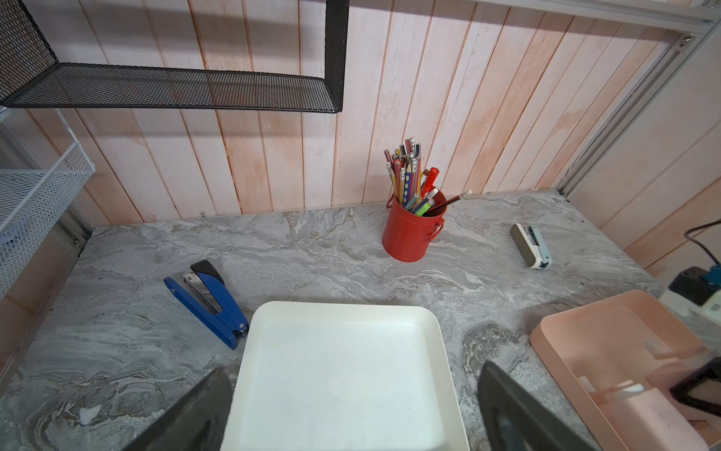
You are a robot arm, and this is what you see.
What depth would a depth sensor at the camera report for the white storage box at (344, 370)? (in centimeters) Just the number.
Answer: 34.7
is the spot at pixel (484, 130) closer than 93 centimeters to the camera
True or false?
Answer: true
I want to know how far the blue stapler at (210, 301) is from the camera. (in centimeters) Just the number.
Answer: 37.1
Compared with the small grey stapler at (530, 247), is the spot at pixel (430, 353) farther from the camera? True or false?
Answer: false
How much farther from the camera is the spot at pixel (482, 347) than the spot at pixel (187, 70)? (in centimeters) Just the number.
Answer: 6.0
